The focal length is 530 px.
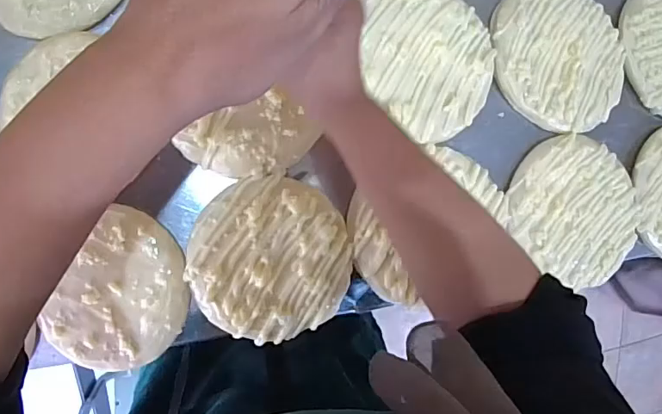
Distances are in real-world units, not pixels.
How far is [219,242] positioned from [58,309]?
0.519ft

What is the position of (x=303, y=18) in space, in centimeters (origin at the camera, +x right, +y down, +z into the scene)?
(-0.9, -6.8, 18.2)

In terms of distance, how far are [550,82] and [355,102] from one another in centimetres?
23.3

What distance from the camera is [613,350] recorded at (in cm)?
131.1

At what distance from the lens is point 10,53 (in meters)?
0.39

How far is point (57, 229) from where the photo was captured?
0.17m

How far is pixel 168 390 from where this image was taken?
0.56 m

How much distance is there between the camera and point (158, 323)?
42.9cm

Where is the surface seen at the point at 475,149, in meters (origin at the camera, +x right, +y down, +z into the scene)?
(0.132, -0.055, 0.473)

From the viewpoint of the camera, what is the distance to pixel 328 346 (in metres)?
0.60

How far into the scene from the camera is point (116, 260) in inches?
16.72

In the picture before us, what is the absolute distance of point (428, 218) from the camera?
1.109ft

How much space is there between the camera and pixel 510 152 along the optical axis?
0.48 m

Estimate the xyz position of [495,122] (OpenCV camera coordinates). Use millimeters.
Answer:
(154, -82, 478)
